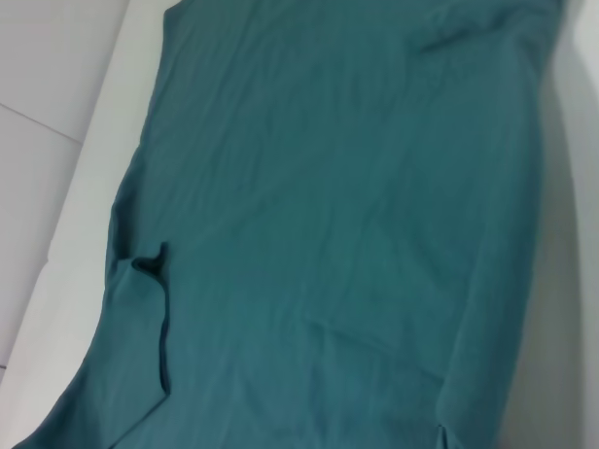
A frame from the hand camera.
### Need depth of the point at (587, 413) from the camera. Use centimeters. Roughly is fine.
20 cm

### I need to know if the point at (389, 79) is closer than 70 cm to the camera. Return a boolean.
true

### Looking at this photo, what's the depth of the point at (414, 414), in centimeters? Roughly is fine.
25 cm

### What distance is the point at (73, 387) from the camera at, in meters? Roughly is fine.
0.56 m

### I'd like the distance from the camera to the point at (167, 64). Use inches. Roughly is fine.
31 in

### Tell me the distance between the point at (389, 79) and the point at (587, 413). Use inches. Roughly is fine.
9 in

